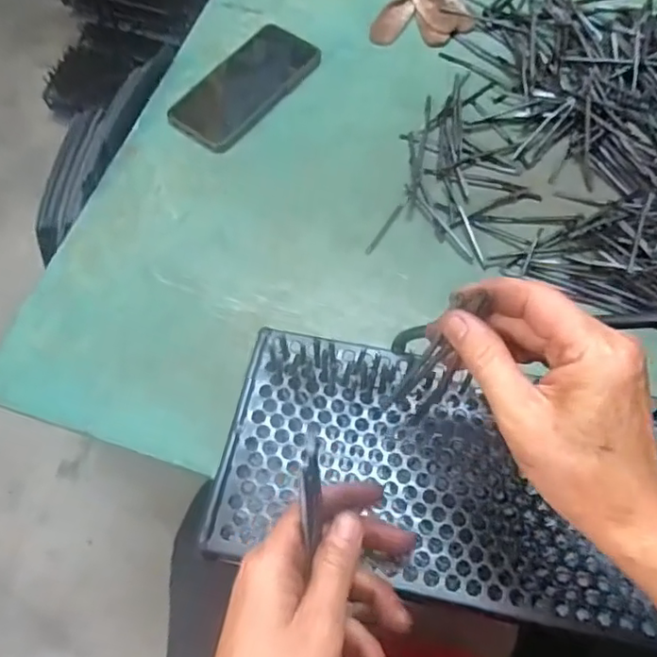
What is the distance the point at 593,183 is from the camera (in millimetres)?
547

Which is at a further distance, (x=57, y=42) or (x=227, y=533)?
(x=57, y=42)

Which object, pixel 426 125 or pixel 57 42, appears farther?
pixel 57 42

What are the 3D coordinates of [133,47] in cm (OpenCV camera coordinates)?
(-45.2, -65.2, 136.3)

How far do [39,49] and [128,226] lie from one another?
4.114ft

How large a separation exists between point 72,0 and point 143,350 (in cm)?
125.0

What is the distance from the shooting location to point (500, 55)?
0.614 m

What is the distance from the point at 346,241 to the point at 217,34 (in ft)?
0.984

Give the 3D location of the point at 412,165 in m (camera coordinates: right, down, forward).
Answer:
(0.080, -0.155, 0.558)

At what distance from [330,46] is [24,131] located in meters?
1.082

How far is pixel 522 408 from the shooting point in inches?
10.04

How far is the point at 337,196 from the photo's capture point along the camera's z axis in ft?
1.780

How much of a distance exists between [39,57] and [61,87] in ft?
0.597

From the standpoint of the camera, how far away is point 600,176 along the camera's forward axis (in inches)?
21.52

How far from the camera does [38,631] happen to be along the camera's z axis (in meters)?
0.966

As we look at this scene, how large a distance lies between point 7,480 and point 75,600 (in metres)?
0.243

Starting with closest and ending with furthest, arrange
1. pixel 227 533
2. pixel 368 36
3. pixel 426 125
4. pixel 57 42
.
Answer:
pixel 227 533, pixel 426 125, pixel 368 36, pixel 57 42

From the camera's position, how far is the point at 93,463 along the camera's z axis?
1.054 m

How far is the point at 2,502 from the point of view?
1.030 m

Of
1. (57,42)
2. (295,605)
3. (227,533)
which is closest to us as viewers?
(295,605)

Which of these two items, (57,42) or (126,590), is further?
(57,42)

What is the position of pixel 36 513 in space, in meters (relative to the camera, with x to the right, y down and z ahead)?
(-0.510, 0.322, 1.025)

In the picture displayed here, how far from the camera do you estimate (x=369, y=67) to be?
61.4 centimetres
